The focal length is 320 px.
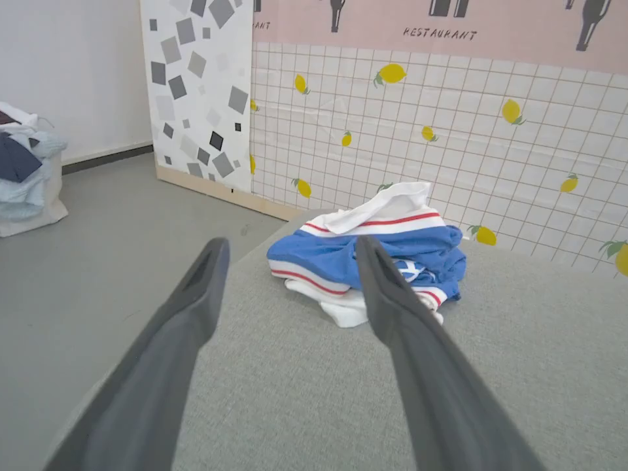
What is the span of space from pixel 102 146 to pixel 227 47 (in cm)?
100.8

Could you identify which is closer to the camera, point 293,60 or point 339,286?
point 339,286

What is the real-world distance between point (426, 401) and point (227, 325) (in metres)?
0.277

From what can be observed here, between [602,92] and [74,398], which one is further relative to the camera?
[602,92]

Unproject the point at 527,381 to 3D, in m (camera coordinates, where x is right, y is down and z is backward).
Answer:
(0.176, 0.121, -0.280)

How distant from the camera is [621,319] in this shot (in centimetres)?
36.6

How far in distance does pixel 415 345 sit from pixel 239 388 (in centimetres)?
22.3

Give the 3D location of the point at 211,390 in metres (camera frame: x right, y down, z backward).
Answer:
(-0.082, 0.126, -0.252)

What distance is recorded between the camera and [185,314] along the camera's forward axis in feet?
0.246

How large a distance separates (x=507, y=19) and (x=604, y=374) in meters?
0.798

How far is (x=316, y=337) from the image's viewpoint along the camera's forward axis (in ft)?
0.997

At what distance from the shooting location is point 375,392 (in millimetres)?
261

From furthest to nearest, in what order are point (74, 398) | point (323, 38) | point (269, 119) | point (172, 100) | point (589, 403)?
1. point (172, 100)
2. point (269, 119)
3. point (323, 38)
4. point (74, 398)
5. point (589, 403)

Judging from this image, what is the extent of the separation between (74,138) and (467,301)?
1811 mm

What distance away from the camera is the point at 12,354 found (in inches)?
25.06

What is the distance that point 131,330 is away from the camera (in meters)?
0.734

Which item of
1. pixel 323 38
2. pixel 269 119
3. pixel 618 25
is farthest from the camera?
pixel 269 119

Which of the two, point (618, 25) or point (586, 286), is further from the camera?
point (618, 25)

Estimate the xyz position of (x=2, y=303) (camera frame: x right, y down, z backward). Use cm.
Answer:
(-83.8, 18.8, -75.4)

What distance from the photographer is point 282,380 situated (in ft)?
0.868

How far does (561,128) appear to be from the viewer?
803mm

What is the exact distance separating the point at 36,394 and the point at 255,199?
0.921 metres

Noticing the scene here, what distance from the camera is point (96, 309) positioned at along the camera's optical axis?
780 mm
